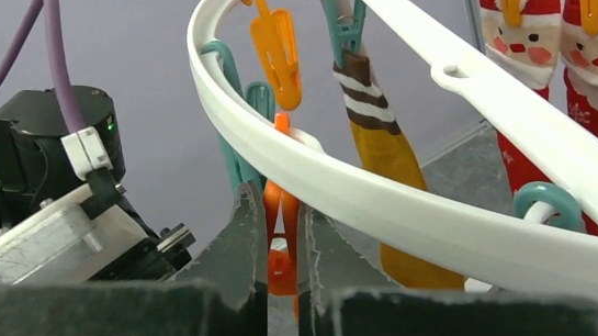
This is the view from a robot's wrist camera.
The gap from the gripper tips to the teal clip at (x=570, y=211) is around 8 centimeters.
